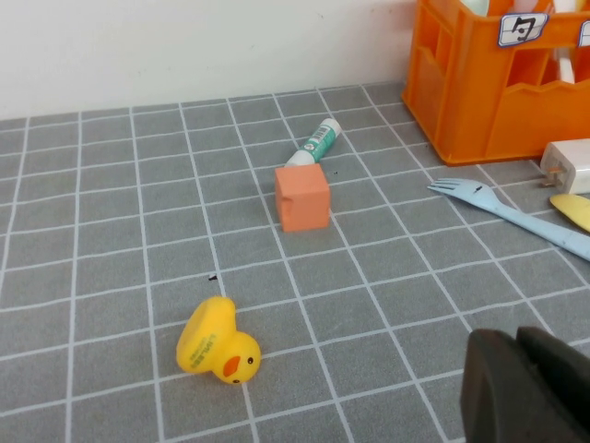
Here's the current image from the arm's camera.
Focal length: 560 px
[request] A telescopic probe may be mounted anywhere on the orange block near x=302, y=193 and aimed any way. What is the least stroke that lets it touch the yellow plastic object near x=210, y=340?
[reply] 10.8 centimetres.
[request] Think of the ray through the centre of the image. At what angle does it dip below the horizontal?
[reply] 40 degrees.
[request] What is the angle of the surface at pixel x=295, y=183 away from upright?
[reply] 88 degrees.
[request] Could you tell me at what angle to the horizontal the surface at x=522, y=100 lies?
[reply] 89 degrees.
